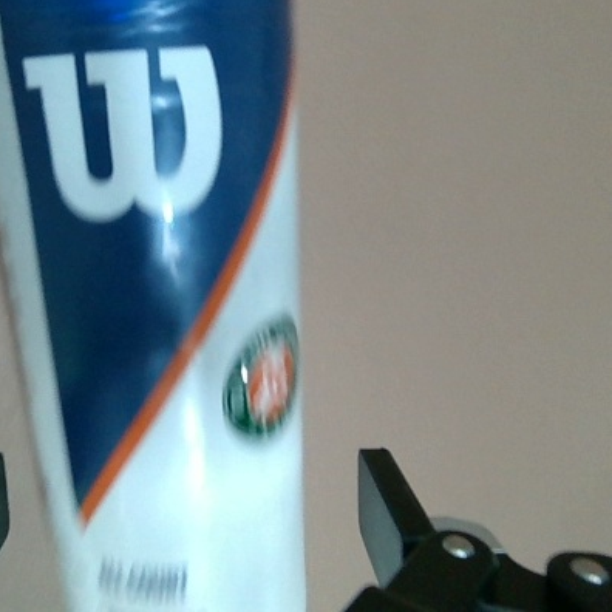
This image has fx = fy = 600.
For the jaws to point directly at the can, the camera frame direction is up.
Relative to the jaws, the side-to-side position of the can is 0.8 cm left.
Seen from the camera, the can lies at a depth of 12.0 cm.
